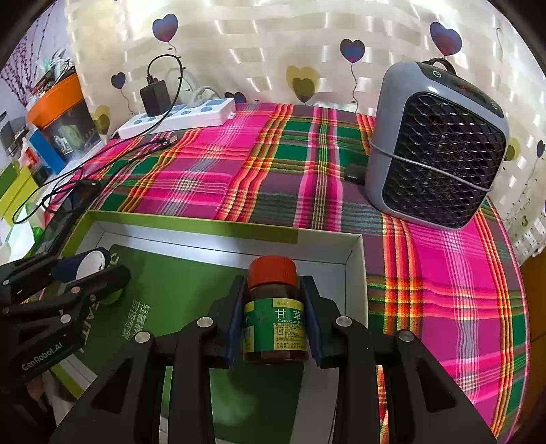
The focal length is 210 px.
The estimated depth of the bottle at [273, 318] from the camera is 8.7 centimetres.
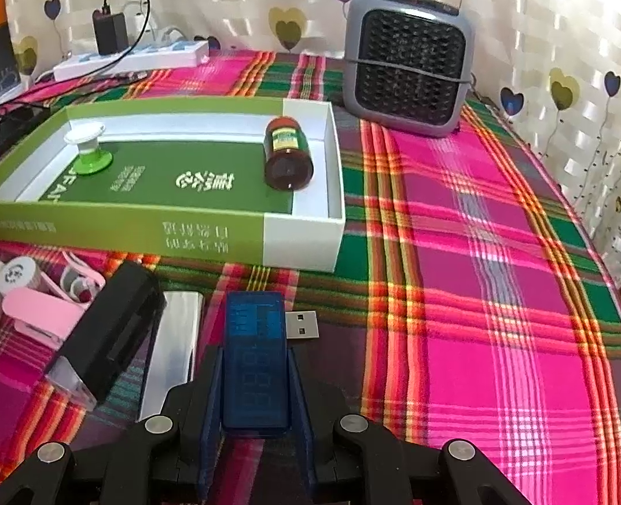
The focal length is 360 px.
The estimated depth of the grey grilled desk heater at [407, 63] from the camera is 27.4 centimetres.
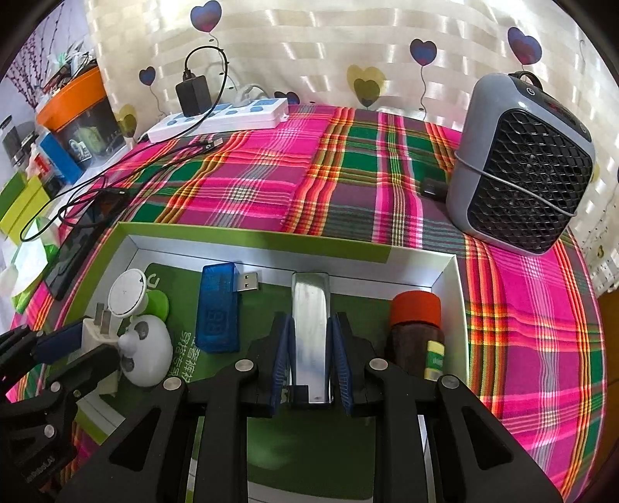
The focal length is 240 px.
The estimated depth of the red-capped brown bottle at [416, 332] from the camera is 9.4 centimetres.
